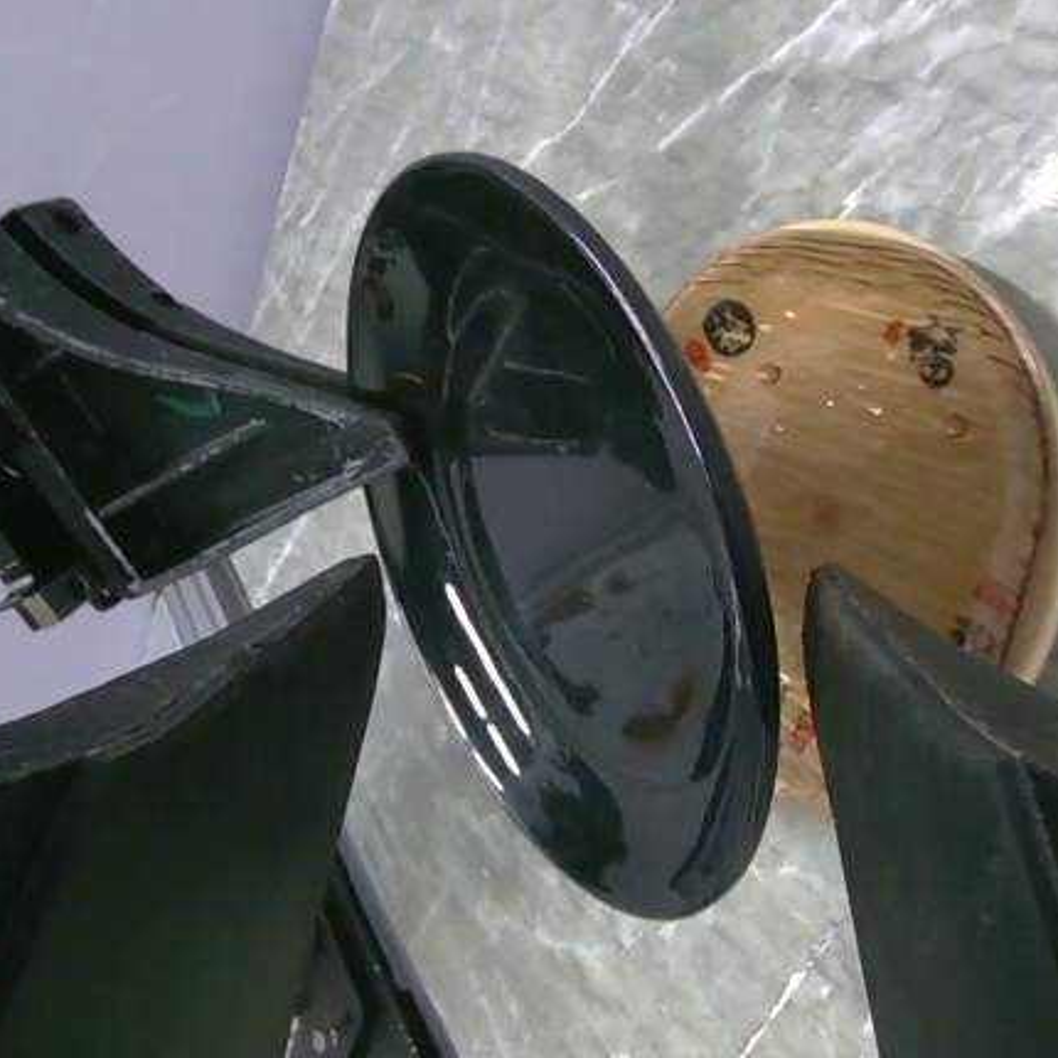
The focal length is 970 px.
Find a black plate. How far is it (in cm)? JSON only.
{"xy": [567, 540], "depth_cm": 20.6}
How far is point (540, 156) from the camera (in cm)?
38.0
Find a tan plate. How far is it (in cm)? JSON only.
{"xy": [879, 392], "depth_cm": 25.3}
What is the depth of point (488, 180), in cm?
16.3
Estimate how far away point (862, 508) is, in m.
0.255
